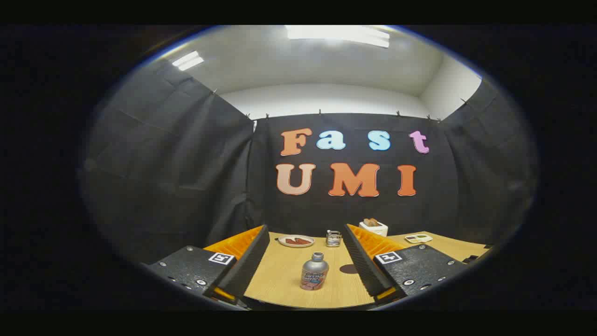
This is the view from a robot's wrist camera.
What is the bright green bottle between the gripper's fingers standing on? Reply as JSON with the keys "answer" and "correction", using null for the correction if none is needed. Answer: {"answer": "a wooden table", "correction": "The bottle is grey or silver with a colourful label, not bright green."}
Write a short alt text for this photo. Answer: Fisheye view of a gripper over a tabletop
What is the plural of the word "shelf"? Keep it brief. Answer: Shelves
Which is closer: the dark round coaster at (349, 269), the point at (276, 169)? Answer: the dark round coaster at (349, 269)
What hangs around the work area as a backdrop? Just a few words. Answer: Black cloth curtains
